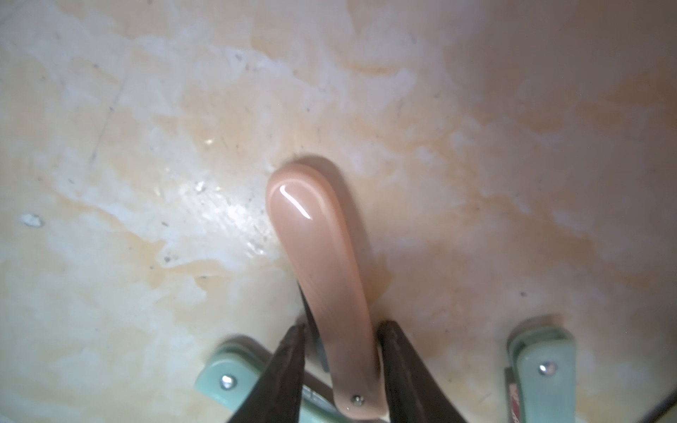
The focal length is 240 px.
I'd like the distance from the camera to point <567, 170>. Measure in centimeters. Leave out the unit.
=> 8.3
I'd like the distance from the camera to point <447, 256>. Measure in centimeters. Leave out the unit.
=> 9.0
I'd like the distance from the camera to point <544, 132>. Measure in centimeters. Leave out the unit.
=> 8.0
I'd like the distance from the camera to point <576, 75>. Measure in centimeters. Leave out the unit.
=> 7.5
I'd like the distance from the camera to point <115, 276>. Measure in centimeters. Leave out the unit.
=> 9.1
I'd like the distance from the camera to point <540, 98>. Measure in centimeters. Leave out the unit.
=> 7.7
